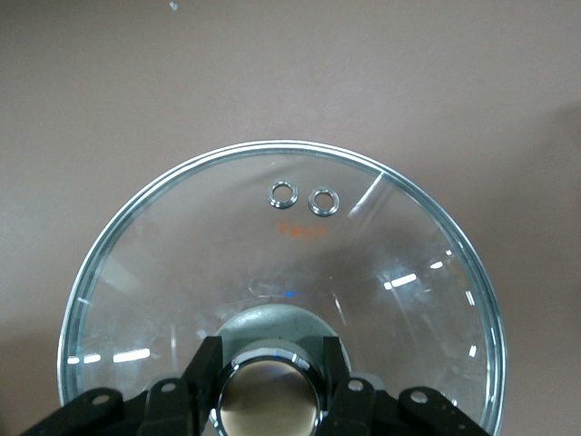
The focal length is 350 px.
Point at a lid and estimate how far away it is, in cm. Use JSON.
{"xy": [300, 255], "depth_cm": 28.4}
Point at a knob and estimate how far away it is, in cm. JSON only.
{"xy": [270, 395], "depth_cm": 13.4}
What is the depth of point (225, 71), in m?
0.311
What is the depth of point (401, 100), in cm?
30.2
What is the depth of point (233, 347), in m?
0.157
